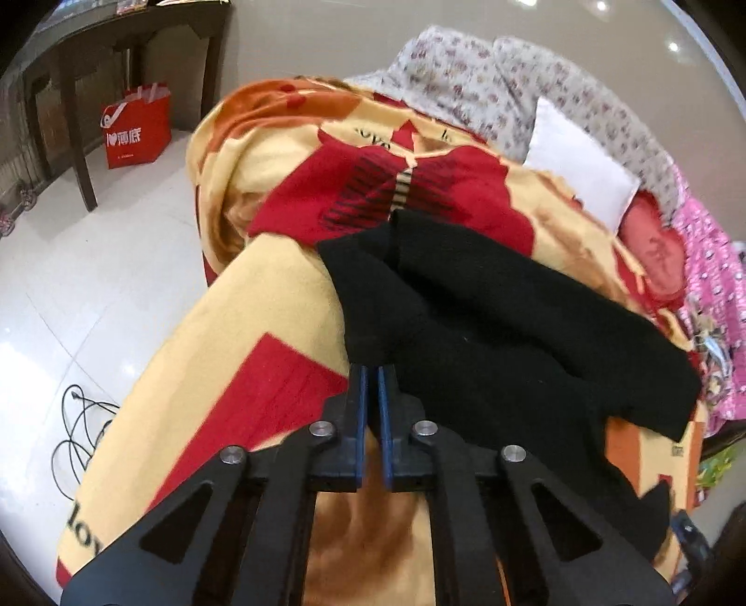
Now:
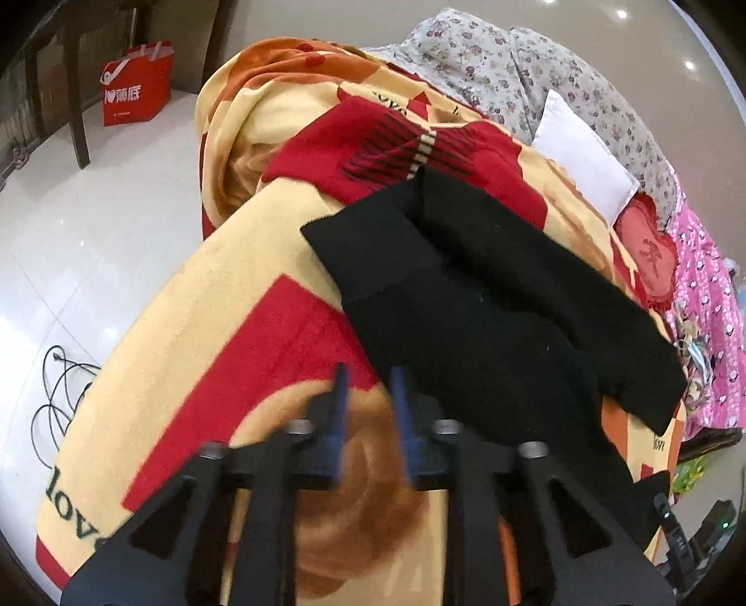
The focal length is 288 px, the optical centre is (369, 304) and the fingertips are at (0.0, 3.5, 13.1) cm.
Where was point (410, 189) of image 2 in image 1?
[387, 234]
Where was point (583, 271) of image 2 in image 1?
[578, 293]
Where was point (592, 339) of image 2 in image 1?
[590, 362]
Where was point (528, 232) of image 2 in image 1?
[515, 263]
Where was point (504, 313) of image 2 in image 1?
[493, 351]
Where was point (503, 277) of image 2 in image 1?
[489, 315]
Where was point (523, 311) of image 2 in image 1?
[514, 346]
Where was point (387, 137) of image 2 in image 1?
[364, 180]
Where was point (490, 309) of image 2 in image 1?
[479, 349]
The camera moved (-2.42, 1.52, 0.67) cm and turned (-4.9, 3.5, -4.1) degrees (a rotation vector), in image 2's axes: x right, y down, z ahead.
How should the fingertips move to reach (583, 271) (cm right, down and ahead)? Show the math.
In image 1: (578, 293)
Lens distortion: too large to triangulate
Estimated depth ~ 17.5 cm
Right of the camera ~ 16.5 cm
Down from the camera ~ -2.6 cm
Offset = (right, down, depth) - fingertips = (16.5, -2.6, 17.5) - (0.0, 3.5, 13.1) = (16.5, -6.1, 4.4) cm
Between the fingers? no
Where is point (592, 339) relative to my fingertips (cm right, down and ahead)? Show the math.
In image 1: (590, 362)
Lens distortion: too large to triangulate
Estimated depth ~ 17.8 cm
Right of the camera ~ 17.8 cm
Down from the camera ~ 2.7 cm
Offset = (right, down, depth) - fingertips = (17.8, 2.7, 17.8) - (0.0, 3.5, 13.1) = (17.8, -0.8, 4.7) cm
Between the fingers? no
